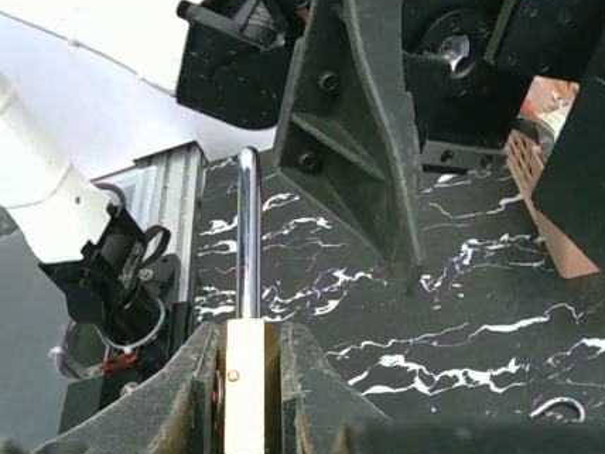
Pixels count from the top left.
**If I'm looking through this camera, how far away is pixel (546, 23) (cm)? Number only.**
23.2

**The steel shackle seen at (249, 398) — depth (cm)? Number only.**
11.0

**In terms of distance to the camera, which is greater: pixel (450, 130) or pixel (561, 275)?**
pixel (561, 275)

